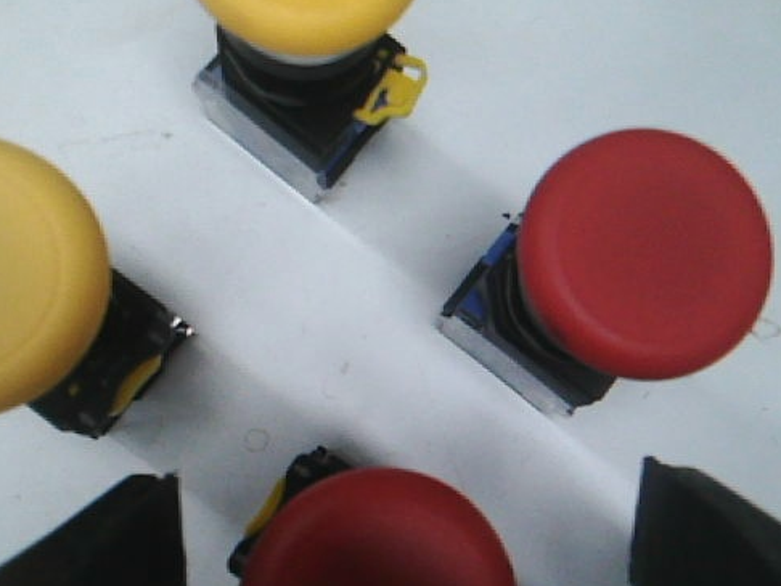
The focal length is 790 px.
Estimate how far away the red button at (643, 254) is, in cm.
12.0
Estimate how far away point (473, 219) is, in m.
0.19
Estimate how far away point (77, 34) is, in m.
0.19
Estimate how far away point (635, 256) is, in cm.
11.7
